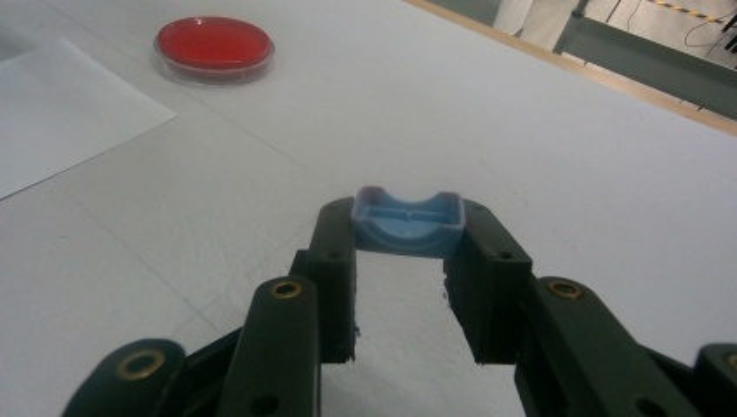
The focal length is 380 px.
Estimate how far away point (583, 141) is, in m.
0.28
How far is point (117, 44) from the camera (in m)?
0.27
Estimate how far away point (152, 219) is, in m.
0.17
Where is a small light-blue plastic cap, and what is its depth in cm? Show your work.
Pixel: (409, 225)
Edge pixels: (349, 218), (465, 227)
Span in pixels = sqrt((465 - 349)**2 + (227 - 218)**2) = 116 px
True span ~ 2.8 cm
Distance from the camera = focal length * true span / span in pixels = 380 * 2.8 / 116 = 9.2 cm
